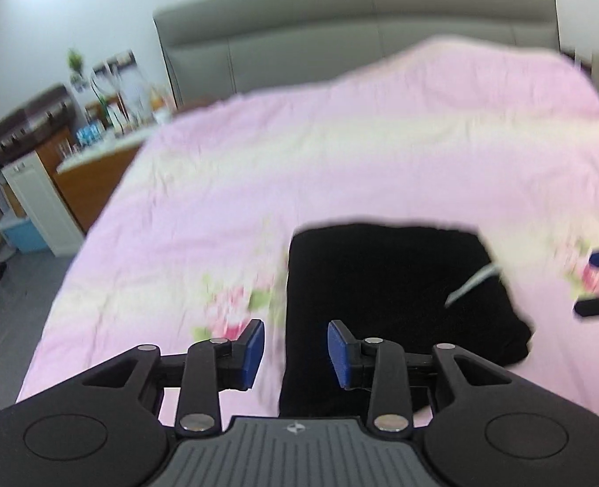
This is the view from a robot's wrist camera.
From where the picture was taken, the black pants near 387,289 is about 0.393 m away.
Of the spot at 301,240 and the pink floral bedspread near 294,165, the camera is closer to the spot at 301,240.
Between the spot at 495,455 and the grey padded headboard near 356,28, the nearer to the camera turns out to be the spot at 495,455.
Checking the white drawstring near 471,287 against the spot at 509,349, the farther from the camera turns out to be the white drawstring near 471,287.
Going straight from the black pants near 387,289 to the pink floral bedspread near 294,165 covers 0.450 m.
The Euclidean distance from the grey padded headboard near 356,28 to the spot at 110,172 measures 1.275 m.
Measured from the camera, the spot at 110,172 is 1.339 m away.
